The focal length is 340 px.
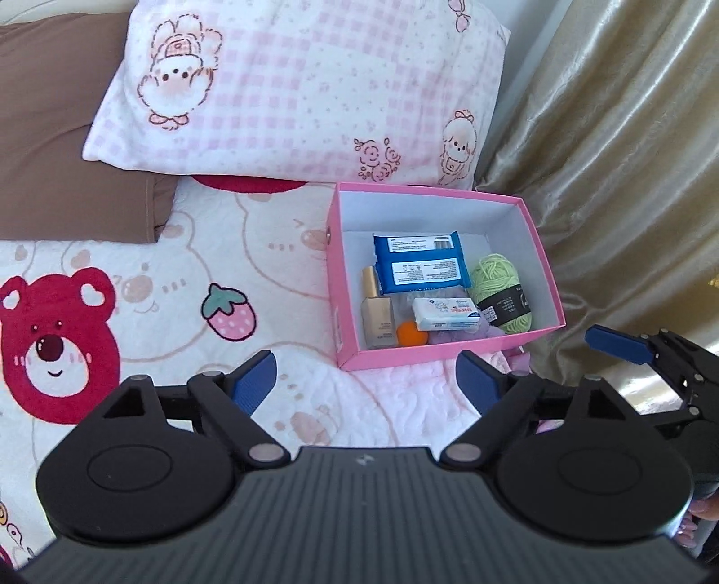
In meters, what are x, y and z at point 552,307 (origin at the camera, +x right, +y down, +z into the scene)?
(0.261, 0.043, 0.406)

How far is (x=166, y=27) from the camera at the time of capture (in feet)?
0.863

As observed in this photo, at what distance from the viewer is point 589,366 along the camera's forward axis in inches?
22.92

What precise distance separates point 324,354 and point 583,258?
0.596 meters

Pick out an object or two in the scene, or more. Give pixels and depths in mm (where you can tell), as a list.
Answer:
- gold curtain [620, 157]: 493 mm
- cartoon bedspread [135, 314]: 359 mm
- green yarn ball [499, 285]: 429 mm
- brown pillow [68, 134]
- gold foundation bottle [376, 309]: 415 mm
- white tissue pack [445, 312]: 399 mm

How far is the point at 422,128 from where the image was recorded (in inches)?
19.74

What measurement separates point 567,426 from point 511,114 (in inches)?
30.07

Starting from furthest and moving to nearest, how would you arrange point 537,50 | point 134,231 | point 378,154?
point 537,50 > point 378,154 > point 134,231

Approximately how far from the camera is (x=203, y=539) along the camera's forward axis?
0.035 m

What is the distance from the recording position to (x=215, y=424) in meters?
0.071

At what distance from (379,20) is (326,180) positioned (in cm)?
26.9

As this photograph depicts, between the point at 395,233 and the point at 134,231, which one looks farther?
the point at 395,233

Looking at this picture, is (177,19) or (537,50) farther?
(537,50)

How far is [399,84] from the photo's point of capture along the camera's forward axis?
457 mm

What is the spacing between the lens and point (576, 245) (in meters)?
0.650

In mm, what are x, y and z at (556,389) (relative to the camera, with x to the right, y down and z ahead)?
(58, 34, 84)

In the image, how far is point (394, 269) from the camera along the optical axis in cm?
43.1

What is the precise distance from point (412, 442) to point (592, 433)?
358mm
